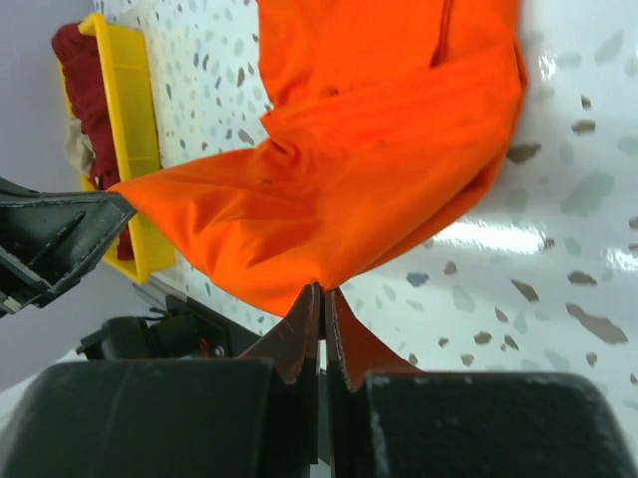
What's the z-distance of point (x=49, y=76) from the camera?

65.3 centimetres

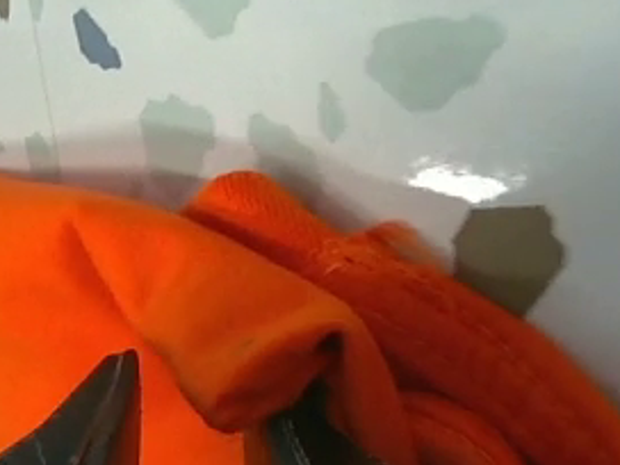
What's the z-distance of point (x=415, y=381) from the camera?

12.8 centimetres

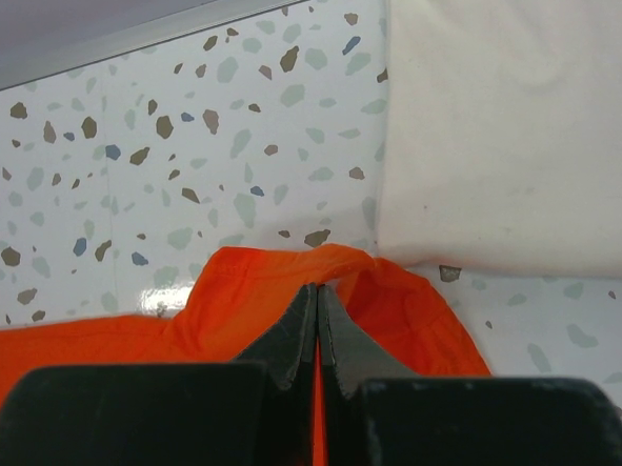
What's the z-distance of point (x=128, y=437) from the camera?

3.0 centimetres

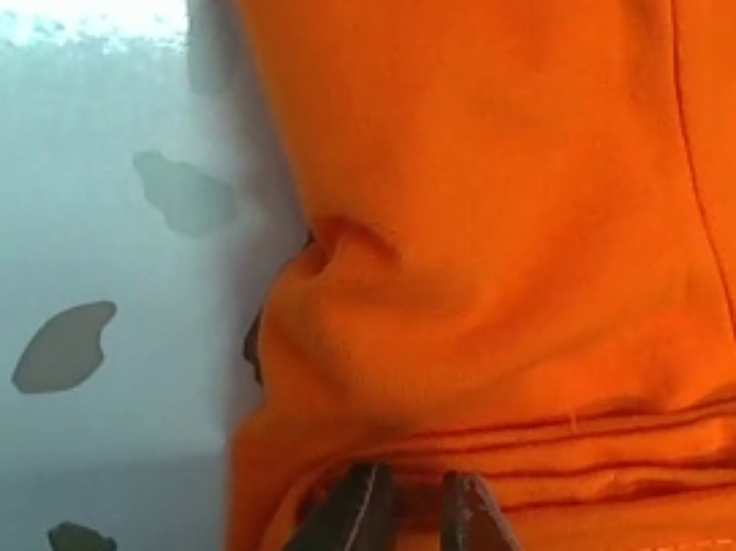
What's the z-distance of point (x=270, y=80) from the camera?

13.2 centimetres

